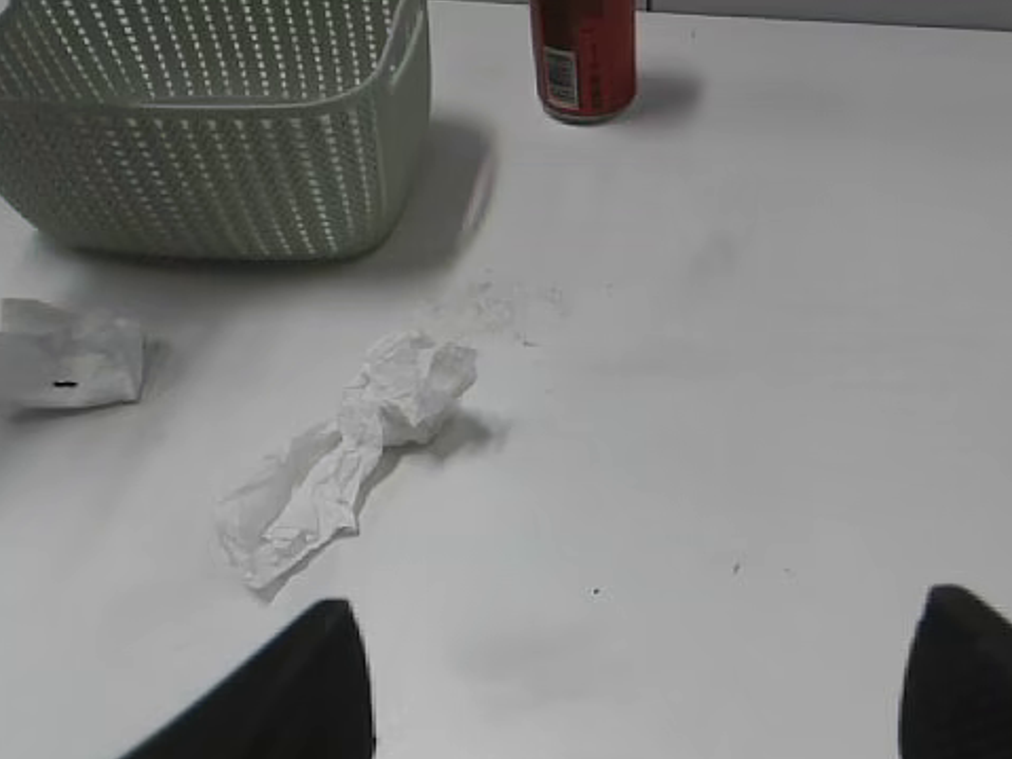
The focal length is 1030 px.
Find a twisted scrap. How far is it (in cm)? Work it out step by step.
Position in the image: (341, 457)
Opposite edges: (237, 570), (460, 344)
Apparent span = √((460 - 237)² + (570 - 344)²) = 317 px
True span ≈ 11.9 cm
Distance = focal length · true span / apparent span = 1030 · 11.9 / 317 = 38.7 cm
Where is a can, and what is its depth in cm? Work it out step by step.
Position in the image: (582, 47)
Opposite edges: (535, 59), (634, 57)
Apparent span = √((634 - 535)² + (59 - 57)²) = 99 px
True span ≈ 5.2 cm
Distance = focal length · true span / apparent span = 1030 · 5.2 / 99 = 54.1 cm
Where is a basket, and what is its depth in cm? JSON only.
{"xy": [205, 144], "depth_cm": 41.8}
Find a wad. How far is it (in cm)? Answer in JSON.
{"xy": [58, 352], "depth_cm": 44.0}
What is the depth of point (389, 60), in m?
0.44
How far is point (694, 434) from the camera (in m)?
0.42
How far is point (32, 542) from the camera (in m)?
0.39
